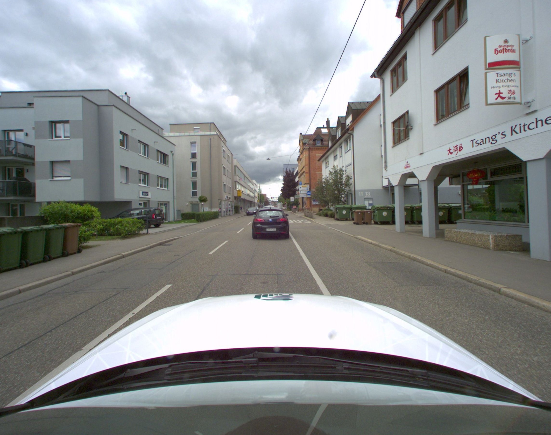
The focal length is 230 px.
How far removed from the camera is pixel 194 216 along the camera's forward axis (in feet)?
93.8

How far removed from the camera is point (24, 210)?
1819cm

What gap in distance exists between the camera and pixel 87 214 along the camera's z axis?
12935 millimetres

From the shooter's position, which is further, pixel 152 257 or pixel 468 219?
pixel 468 219

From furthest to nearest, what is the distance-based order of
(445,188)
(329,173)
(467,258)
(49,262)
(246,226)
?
1. (329,173)
2. (445,188)
3. (246,226)
4. (49,262)
5. (467,258)

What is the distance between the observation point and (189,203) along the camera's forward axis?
3313 cm

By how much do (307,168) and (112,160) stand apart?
3035 centimetres

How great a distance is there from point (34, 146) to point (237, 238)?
18408 millimetres

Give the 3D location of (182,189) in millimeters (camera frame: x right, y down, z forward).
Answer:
(-13322, -3919, 33017)

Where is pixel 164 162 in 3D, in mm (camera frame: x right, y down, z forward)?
(-12718, -6309, 26321)

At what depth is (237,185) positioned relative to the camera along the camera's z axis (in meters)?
60.6

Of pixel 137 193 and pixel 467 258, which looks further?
pixel 137 193

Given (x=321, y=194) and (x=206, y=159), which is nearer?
(x=321, y=194)

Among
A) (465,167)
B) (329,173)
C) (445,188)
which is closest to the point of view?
(465,167)

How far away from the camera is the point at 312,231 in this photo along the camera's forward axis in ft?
44.7

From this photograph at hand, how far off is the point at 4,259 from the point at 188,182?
28393 millimetres

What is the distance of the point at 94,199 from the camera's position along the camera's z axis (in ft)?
55.5

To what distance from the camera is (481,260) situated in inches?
233

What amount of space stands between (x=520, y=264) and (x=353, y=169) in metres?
18.0

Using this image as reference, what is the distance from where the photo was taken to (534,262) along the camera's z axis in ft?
18.3

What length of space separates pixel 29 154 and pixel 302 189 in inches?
1312

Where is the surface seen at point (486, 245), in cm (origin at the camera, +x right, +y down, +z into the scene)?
(640, 81, 731)

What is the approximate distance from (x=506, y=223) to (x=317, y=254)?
776 cm
